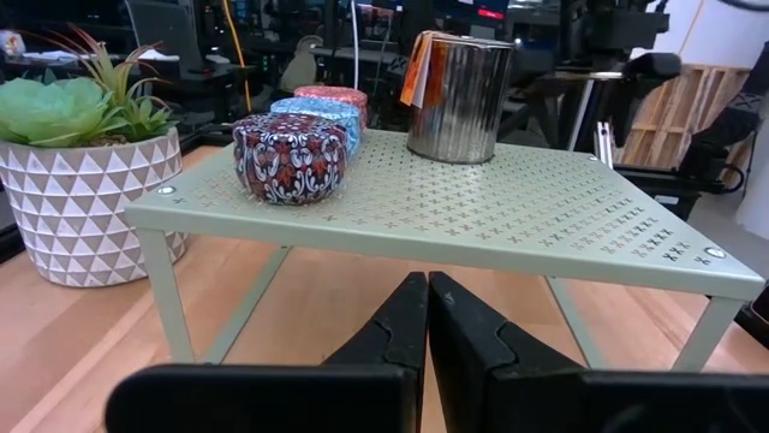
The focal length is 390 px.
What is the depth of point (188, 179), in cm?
22.2
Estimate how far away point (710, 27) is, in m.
2.333
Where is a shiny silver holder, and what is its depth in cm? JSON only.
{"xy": [457, 98], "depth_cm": 28.4}
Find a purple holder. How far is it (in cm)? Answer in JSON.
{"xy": [288, 159], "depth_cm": 18.4}
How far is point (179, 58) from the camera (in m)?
1.815
